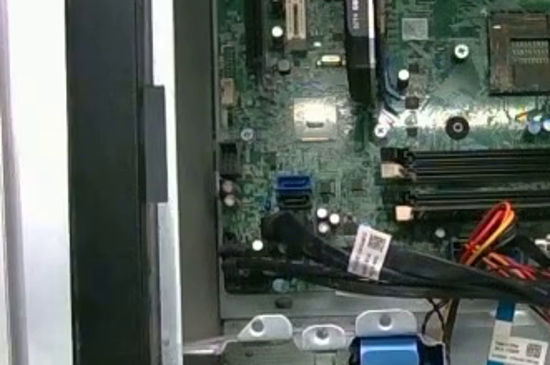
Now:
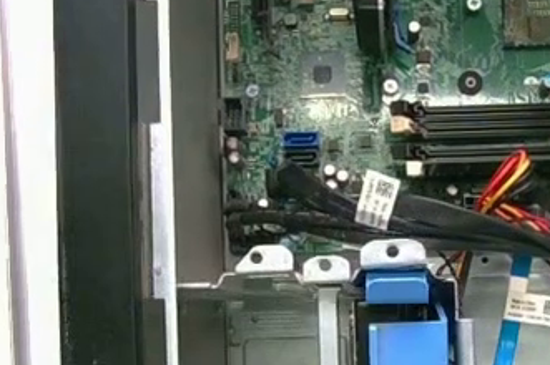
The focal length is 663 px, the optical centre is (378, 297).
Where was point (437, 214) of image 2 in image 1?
[426, 267]
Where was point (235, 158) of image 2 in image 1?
[230, 201]
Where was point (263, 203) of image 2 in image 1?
[257, 245]
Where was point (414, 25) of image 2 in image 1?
[404, 73]
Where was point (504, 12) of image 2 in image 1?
[490, 60]
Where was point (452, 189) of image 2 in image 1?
[440, 233]
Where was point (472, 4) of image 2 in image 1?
[460, 52]
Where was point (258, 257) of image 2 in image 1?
[259, 326]
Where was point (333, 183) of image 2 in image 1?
[325, 226]
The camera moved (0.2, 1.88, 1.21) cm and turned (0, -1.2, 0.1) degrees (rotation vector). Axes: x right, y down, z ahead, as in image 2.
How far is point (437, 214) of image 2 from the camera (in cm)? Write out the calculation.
Match in image 1: (426, 267)
Lens distortion: small
Without the rotation = (426, 267) rotated by (0, 1.2, -0.1) degrees = (440, 267)
Parallax in y = 267 - 214 = 53 px
Pixels from centre = 267 - 297 = -30 px
Depth = (focal length × move down - pixels from centre × move ahead) / parallax = (663 × 1.88 - (-30) × 1.21) / 53 = (1246.44 - (-36.3)) / 53 = 1282.74 / 53 = 24.2 cm
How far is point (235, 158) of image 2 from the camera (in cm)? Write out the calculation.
Match in image 1: (230, 201)
Lens distortion: small
Without the rotation = (230, 201) rotated by (0, 1.2, -0.1) degrees = (244, 202)
Parallax in y = 202 - 158 = 44 px
Pixels from centre = 202 - 297 = -95 px
Depth = (focal length × move down - pixels from centre × move ahead) / parallax = (663 × 1.88 - (-95) × 1.21) / 44 = (1246.44 - (-114.95)) / 44 = 1361.39 / 44 = 30.9 cm
